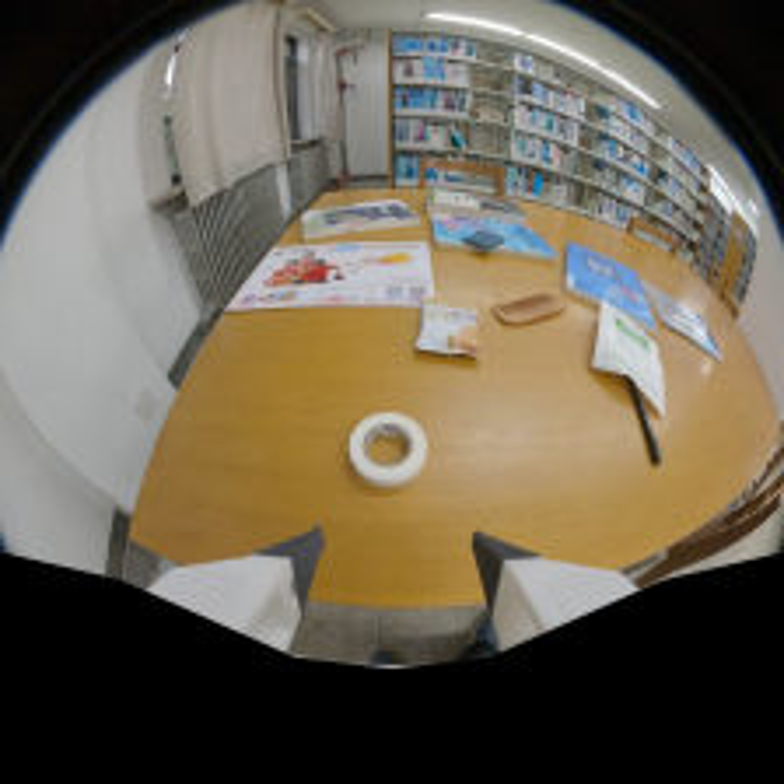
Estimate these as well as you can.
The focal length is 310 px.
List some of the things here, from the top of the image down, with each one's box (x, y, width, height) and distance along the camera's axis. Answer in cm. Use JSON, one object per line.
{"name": "wooden chair", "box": [420, 158, 84, 38], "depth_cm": 104.7}
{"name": "magazine", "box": [427, 189, 98, 35], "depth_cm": 66.5}
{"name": "magazine", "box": [301, 200, 119, 42], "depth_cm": 61.9}
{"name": "magazine", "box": [430, 214, 126, 48], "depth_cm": 56.9}
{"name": "blue book", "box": [564, 242, 94, 90], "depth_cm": 47.6}
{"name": "magazine", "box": [228, 242, 206, 70], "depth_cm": 45.7}
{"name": "brown wooden tray", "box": [490, 294, 77, 32], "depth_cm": 40.3}
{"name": "magazine", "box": [592, 301, 73, 115], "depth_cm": 33.2}
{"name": "white green packet", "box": [416, 304, 64, 53], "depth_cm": 35.3}
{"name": "white tape roll", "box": [350, 413, 77, 73], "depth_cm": 24.1}

